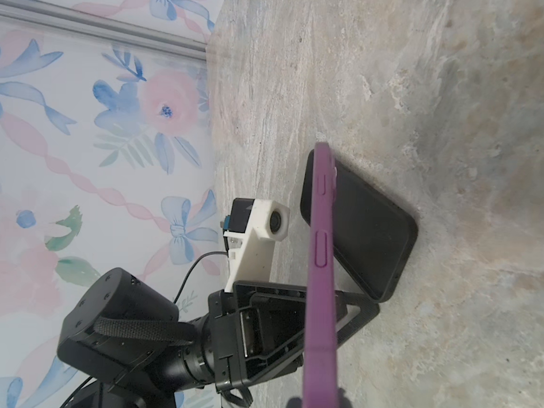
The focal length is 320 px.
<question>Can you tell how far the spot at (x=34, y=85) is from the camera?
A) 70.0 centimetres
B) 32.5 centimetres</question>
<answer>A) 70.0 centimetres</answer>
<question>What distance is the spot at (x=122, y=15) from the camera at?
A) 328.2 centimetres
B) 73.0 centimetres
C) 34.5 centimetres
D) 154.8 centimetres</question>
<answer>B) 73.0 centimetres</answer>
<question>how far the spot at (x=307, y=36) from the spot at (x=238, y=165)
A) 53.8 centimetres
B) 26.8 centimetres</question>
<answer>B) 26.8 centimetres</answer>
